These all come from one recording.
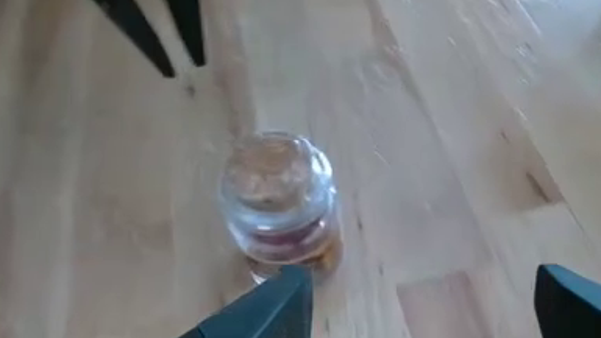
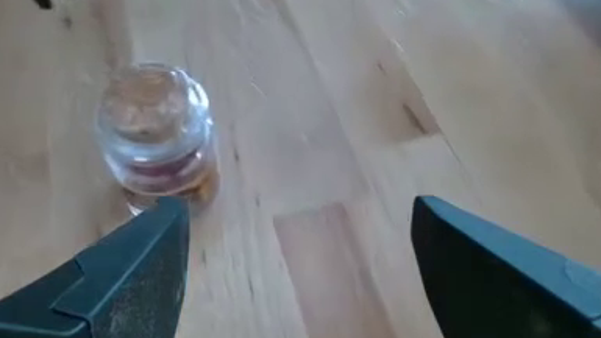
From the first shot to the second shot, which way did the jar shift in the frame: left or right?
left

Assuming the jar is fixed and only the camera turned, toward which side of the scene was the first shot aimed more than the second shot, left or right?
left

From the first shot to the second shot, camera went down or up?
down

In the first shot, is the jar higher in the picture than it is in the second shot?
no

